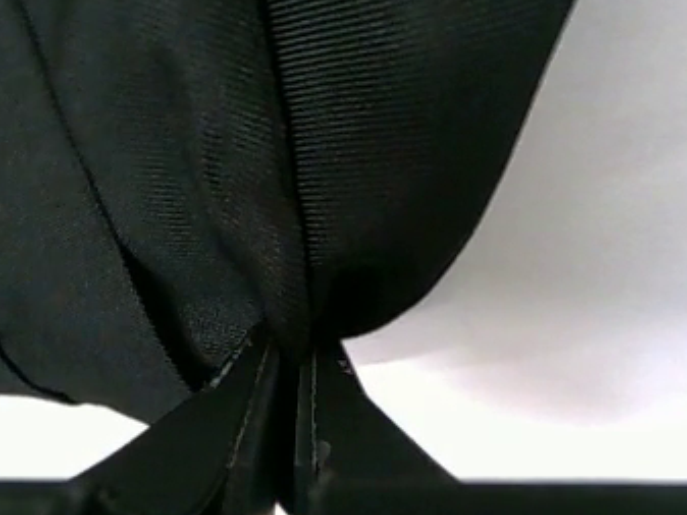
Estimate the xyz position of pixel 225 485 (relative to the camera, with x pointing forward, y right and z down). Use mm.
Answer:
(78, -12, 23)

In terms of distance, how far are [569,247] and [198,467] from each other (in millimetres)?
106

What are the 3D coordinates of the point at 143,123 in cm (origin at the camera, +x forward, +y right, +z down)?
(14.7, -3.7, -2.5)

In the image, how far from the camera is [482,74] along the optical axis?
0.127 metres

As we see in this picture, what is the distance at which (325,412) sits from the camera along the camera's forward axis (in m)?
0.101

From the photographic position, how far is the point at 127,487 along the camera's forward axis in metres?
0.076

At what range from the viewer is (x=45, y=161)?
0.166 meters

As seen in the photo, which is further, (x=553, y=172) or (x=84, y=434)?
(x=84, y=434)

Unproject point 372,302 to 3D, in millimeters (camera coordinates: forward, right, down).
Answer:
(155, 5, 9)

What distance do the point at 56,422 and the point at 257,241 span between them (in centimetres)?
13.0

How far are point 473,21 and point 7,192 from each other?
11.0 centimetres

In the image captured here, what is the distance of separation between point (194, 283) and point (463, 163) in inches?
2.48

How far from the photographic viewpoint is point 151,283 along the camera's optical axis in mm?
174

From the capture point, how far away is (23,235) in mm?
180

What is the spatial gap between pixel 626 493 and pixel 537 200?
12.9 cm

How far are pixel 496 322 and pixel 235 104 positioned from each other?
0.082m

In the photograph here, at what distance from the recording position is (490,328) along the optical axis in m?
0.183

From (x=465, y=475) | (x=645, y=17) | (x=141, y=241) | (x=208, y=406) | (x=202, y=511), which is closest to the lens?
(x=202, y=511)

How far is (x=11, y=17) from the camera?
148 mm

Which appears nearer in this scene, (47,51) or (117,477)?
(117,477)

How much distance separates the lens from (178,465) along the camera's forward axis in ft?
0.274

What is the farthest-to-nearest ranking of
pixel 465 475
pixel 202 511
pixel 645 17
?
pixel 465 475, pixel 645 17, pixel 202 511
